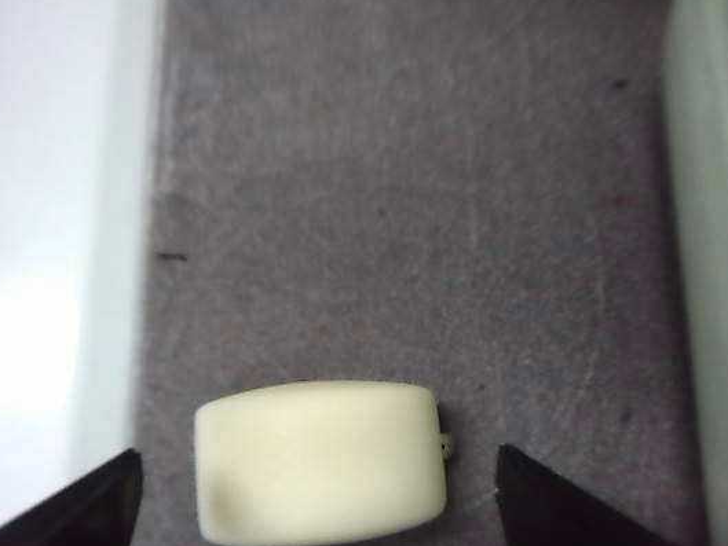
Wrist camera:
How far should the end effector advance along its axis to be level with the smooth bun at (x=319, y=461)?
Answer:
0.010 meters
